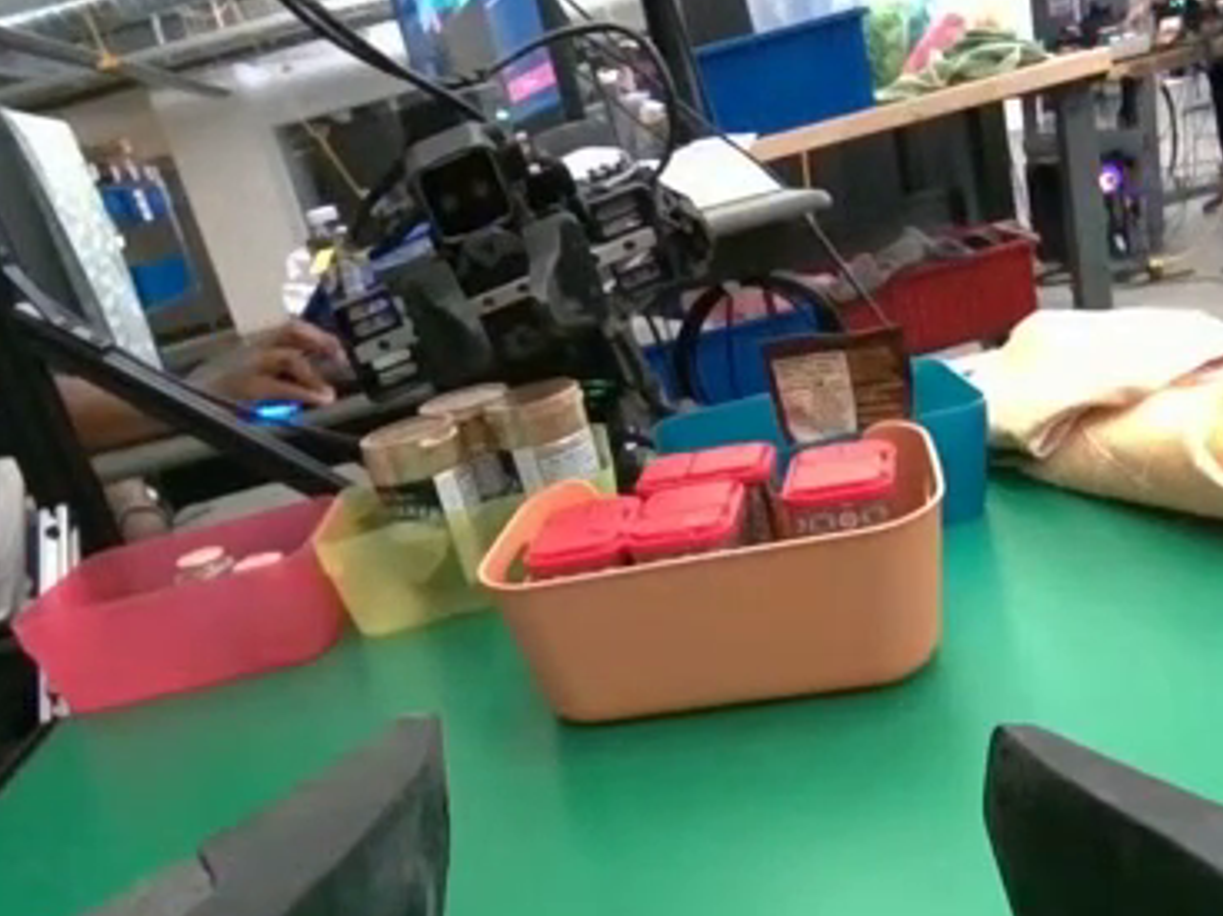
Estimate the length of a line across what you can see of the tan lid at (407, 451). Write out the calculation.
Real span: about 5.7 cm
Opposite edges: (364, 462), (458, 439)
Span in pixels = sqrt((458 - 364)^2 + (462 - 439)^2) = 97 px
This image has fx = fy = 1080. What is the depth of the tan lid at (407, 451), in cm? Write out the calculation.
Depth = focal length * real span / span in pixels = 1080 * 5.7 / 97 = 63.5 cm
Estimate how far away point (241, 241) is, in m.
4.615
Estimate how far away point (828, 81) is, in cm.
234.2
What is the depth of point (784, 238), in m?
1.103
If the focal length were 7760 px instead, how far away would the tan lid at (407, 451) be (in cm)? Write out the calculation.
Depth = focal length * real span / span in pixels = 7760 * 5.7 / 97 = 456.0 cm
